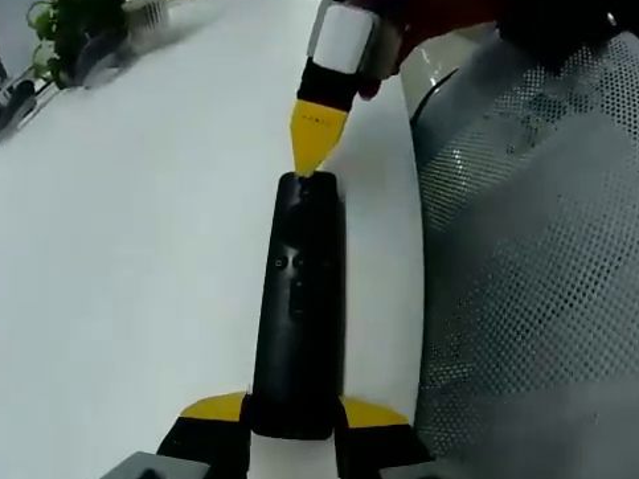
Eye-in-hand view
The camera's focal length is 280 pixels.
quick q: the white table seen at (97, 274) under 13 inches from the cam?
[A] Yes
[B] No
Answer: [A] Yes
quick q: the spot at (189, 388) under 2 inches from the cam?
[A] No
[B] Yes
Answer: [A] No
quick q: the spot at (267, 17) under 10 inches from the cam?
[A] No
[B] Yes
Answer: [A] No
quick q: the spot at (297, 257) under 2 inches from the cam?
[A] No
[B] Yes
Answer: [A] No
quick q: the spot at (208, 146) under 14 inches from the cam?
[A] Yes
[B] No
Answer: [A] Yes
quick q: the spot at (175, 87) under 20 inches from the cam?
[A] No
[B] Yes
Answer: [B] Yes
